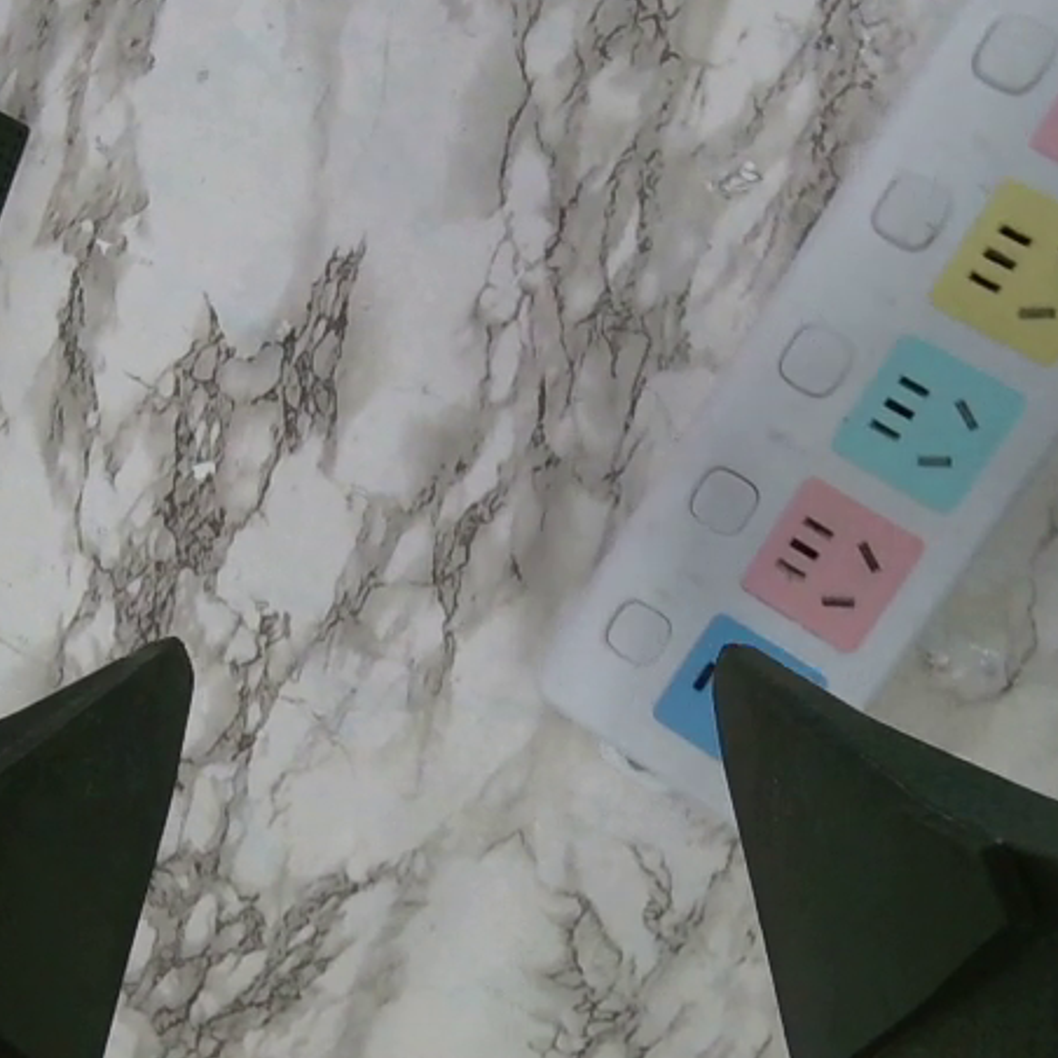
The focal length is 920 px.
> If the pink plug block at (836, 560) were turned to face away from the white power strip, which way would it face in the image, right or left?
Left
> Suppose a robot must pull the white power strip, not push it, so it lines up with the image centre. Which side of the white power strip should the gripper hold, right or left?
Left
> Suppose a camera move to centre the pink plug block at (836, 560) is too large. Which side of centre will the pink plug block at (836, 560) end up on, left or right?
Left
